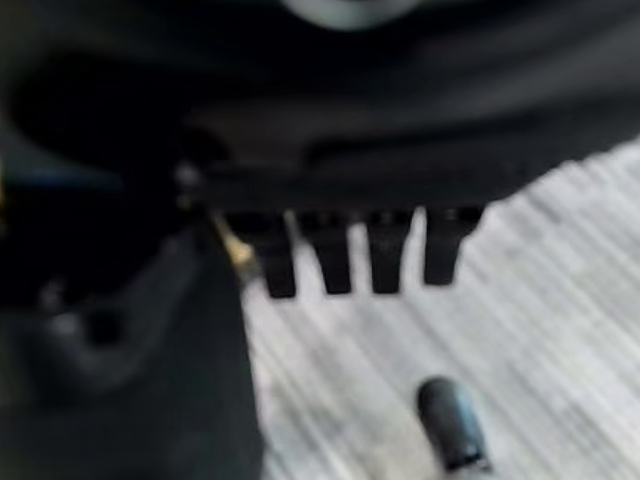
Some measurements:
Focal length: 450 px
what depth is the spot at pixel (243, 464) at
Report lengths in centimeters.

7.8 centimeters

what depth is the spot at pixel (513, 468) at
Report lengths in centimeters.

48.3 centimeters

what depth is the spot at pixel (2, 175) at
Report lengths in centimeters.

7.0 centimeters

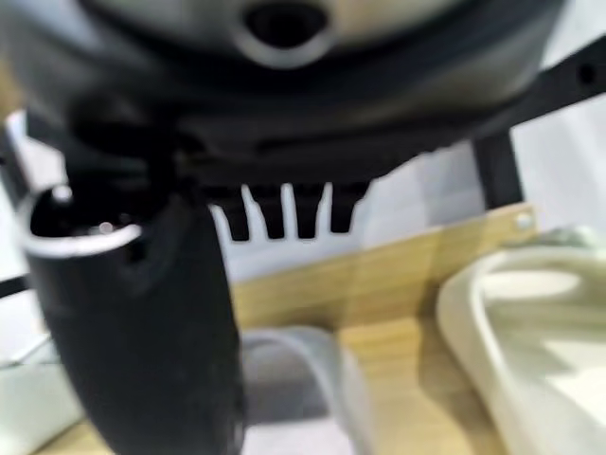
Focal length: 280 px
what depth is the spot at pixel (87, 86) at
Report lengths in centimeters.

4.4 centimeters

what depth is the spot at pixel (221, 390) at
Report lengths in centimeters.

8.4 centimeters

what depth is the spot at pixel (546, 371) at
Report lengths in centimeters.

13.8 centimeters

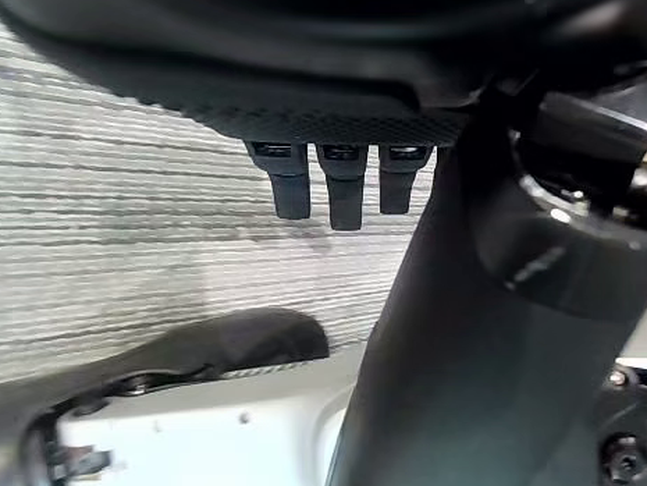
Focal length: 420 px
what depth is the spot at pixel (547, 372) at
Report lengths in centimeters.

5.7 centimeters

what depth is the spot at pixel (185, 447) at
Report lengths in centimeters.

17.7 centimeters

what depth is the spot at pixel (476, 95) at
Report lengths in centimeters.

5.8 centimeters

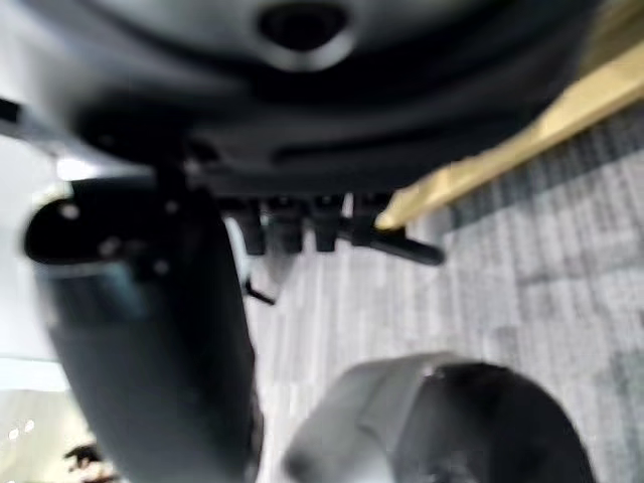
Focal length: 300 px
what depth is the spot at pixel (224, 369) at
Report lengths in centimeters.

7.2 centimeters

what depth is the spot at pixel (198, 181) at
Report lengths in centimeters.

6.4 centimeters

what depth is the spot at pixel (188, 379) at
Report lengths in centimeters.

6.4 centimeters

